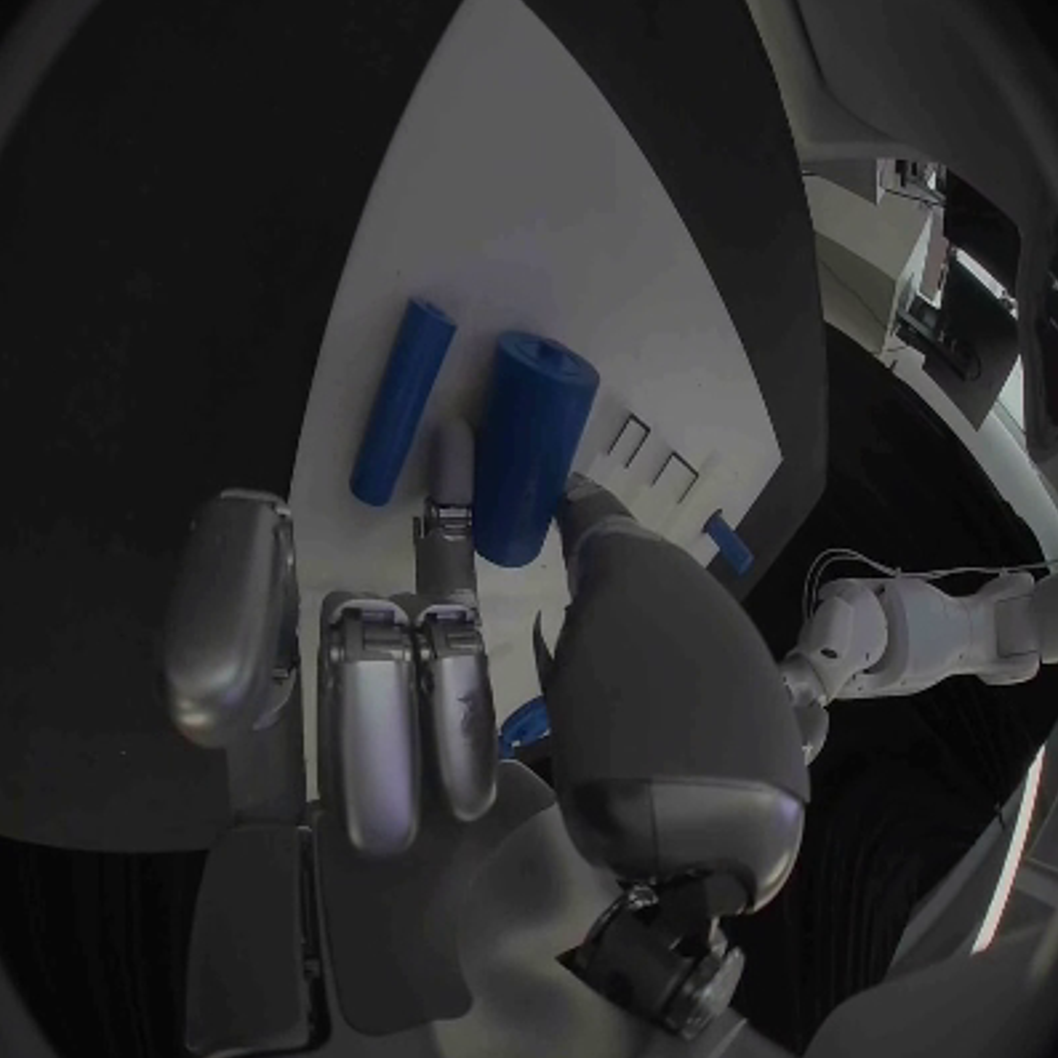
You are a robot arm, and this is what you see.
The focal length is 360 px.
Before I do anything, I need to know how wide the blue cylinder located at (542,398) is. I need it in inches. Round it.

1

